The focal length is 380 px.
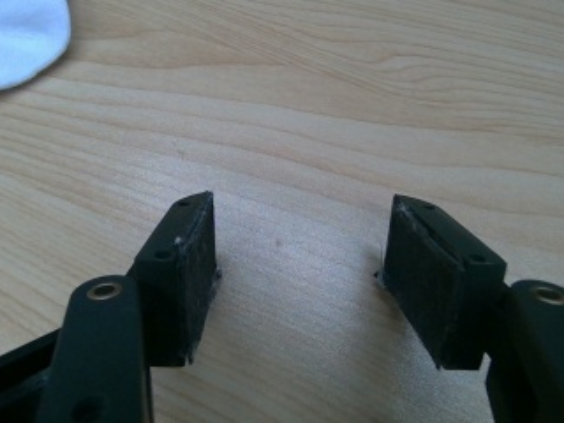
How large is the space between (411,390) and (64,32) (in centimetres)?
17.0

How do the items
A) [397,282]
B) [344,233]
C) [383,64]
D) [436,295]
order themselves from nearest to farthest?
[436,295] < [397,282] < [344,233] < [383,64]

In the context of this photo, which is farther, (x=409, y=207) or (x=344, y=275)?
(x=344, y=275)

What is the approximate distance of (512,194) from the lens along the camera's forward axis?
0.122 m

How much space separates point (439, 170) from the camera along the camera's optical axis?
12.6 cm

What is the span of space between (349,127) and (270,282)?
6.3 centimetres

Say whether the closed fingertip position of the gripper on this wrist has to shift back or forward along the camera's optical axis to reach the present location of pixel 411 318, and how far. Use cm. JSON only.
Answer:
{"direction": "back", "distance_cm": 3.0}

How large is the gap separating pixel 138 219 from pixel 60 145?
4.2cm

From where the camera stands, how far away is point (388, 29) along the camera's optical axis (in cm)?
16.3

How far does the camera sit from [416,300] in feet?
0.259

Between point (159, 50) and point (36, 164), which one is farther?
point (159, 50)

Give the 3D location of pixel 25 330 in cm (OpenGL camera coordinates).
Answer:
(-6.6, -3.1, -9.6)

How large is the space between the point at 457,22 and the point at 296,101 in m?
0.086

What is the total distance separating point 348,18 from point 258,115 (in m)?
0.069

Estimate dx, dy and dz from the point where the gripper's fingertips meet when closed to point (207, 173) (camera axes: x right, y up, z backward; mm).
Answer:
(-29, 19, -9)

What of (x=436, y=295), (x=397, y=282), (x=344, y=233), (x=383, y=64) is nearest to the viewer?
(x=436, y=295)

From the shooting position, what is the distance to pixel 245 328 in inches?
3.86

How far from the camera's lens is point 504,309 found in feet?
0.215

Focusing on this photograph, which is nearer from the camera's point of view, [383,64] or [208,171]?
[208,171]

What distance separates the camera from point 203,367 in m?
0.093

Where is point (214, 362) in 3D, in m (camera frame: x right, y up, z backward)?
(-0.017, -0.037, -0.094)

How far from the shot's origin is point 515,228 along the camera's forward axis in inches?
4.55

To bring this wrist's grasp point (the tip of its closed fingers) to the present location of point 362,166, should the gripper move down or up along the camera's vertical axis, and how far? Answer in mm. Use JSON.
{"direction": "up", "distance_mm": 21}

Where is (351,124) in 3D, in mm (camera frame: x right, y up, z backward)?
(24, 30, -135)

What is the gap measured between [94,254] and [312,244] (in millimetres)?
62

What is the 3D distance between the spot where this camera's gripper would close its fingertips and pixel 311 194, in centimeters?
1.4

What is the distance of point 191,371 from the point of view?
0.092 metres
